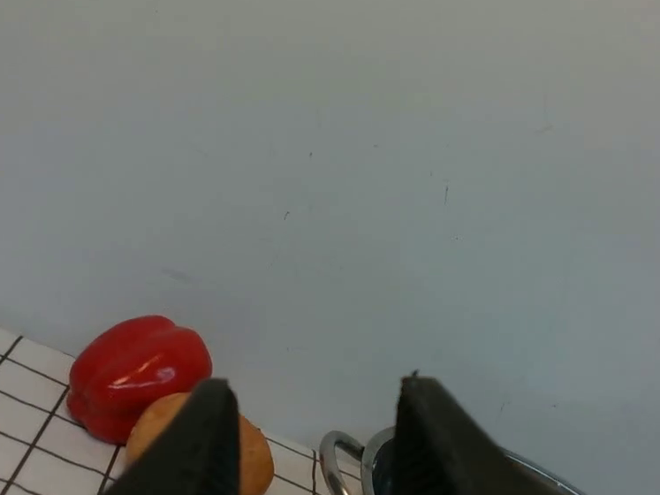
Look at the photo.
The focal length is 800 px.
Q1. Work out how far point (167, 99) is from the camera's viewpoint. Answer in a sentence.
A1. The camera is 0.541 m from point (167, 99).

Q2. Check: point (340, 244) nearer than 0.3 m to camera? Answer yes or no.
A2. no

Q3. What distance separates point (442, 319) from the camera? Answer in a sentence.
A3. It's about 0.614 m away.

Q4. From the viewpoint of this shot, is point (569, 271) under 1 m away? Answer yes or no.
A4. yes

Q5. Tell me the distance between the camera and point (632, 311). Answer in a sentence.
A5. It's 0.629 m away.

Q6. Range to point (306, 278)? Answer in a sentence.
A6. Its depth is about 0.591 m.

Q7. Based on this photo, what's the distance between point (353, 144) and point (306, 278)? Tell me briefly.
A7. approx 0.106 m

Q8. Estimate how far from the lens point (353, 144) is. Tell me briefly.
A8. Approximately 0.564 m.

